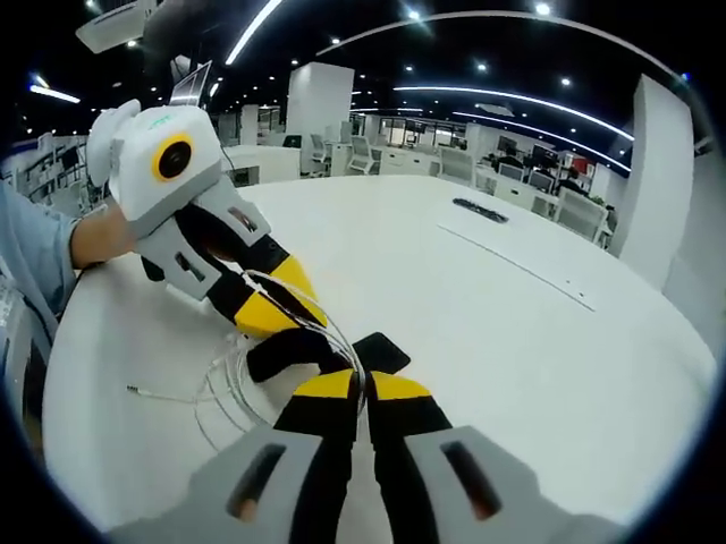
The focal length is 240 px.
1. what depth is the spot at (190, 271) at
roughly 11.5cm
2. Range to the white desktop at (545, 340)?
roughly 17.7cm
